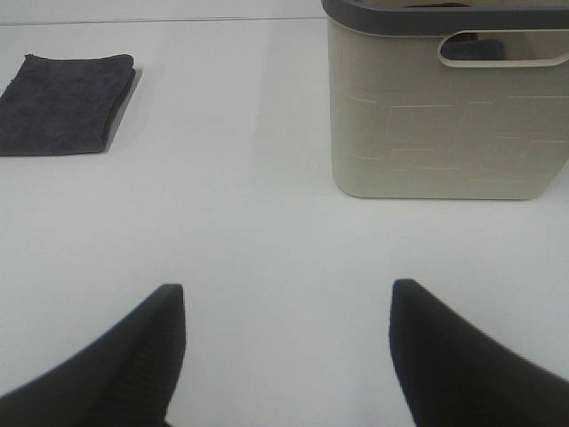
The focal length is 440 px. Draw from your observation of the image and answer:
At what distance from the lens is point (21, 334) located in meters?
0.382

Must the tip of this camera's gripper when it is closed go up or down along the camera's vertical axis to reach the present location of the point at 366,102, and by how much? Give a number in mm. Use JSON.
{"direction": "up", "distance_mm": 109}

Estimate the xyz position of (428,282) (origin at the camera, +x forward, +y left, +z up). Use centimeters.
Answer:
(40.4, -13.0, -7.6)

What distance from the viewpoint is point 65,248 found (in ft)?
1.434

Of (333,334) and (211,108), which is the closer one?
(333,334)

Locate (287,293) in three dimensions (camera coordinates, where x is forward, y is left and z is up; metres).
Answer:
(0.401, -0.003, -0.086)

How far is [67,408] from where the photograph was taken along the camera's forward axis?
6.5cm

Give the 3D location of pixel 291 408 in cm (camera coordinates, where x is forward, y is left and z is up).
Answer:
(34.0, -0.5, -16.0)

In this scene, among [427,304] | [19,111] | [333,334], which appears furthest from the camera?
[19,111]

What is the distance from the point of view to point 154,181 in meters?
0.491

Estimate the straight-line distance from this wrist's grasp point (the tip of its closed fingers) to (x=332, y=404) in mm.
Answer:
256

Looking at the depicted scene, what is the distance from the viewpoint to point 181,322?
0.115 meters

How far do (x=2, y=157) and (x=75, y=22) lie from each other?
0.976 ft

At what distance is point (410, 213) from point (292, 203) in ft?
0.398

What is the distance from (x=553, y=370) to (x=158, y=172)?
0.415 metres

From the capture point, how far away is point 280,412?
33.8 cm

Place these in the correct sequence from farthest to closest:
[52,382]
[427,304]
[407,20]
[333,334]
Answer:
[333,334]
[407,20]
[427,304]
[52,382]

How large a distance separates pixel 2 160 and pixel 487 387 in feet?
1.887

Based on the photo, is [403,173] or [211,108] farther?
[211,108]

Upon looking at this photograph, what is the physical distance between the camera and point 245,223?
0.451 m

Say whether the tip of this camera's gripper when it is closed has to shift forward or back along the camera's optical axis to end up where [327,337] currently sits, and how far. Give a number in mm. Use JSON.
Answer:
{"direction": "forward", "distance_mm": 254}

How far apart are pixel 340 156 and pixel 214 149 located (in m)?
0.163

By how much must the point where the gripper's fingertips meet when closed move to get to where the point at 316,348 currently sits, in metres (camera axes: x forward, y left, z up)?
(0.248, -0.026, -0.093)

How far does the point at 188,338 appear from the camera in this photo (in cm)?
37.7

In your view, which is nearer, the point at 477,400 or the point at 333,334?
the point at 477,400

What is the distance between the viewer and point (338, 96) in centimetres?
37.5

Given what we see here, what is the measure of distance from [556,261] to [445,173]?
128mm
